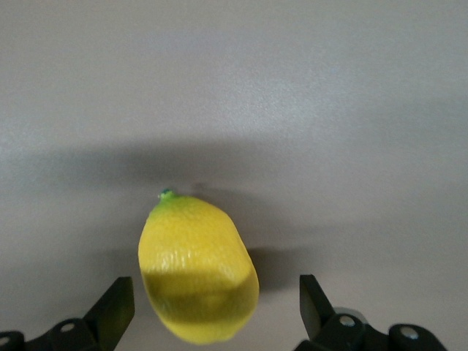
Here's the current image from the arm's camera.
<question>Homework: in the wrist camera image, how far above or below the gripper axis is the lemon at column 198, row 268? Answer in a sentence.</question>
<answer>Move 1.5 cm up.</answer>
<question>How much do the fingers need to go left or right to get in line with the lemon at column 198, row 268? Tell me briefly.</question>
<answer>Looks like 0.9 cm to the left.</answer>
